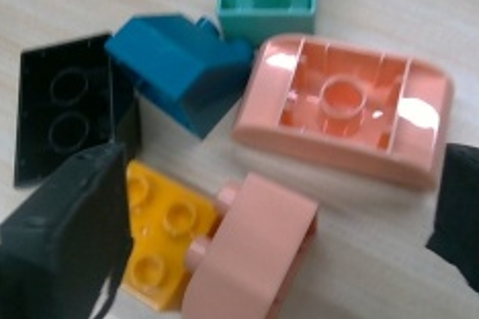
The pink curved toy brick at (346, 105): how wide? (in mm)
Somewhere near 35 millimetres.
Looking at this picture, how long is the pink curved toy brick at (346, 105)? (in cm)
It's about 6 centimetres long.
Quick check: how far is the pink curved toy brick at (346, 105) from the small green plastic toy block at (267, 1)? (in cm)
roughly 4 centimetres
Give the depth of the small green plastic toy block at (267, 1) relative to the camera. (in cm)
It's 15 centimetres away.
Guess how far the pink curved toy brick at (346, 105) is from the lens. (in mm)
Close to 133 millimetres.
